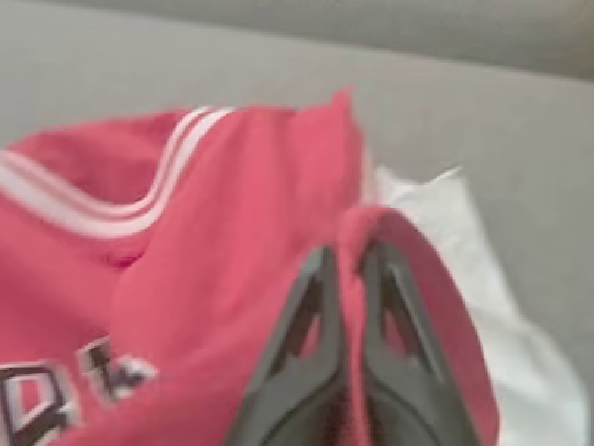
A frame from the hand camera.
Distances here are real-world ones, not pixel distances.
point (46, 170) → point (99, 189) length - 2.1 cm.
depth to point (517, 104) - 38.2 cm.
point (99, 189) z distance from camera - 28.3 cm.
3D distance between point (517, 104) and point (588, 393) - 18.7 cm.
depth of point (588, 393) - 24.1 cm.
